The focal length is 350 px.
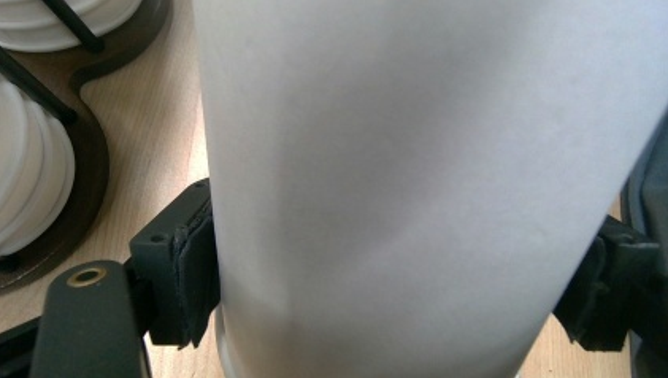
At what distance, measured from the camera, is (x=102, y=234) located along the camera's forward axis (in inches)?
6.11

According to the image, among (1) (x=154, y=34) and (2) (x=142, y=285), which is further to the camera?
(1) (x=154, y=34)

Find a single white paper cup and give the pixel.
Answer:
[410,180]

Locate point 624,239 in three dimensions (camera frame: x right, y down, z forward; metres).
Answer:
(0.051, 0.009, 0.060)

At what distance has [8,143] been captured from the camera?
112mm

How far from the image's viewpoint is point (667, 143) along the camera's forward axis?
203mm

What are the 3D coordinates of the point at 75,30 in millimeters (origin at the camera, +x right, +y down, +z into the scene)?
(-112, -68, 147)

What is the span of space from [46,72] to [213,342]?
14.4 centimetres

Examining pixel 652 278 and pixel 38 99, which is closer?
pixel 652 278

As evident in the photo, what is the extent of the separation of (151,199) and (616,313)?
0.171 m

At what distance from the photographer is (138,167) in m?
0.165

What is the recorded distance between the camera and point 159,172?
0.166 metres

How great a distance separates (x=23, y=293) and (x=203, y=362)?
82 mm

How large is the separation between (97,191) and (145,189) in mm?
19

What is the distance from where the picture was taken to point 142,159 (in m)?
0.166

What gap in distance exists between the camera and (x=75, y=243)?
0.489 ft

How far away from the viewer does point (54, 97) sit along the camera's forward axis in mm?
141
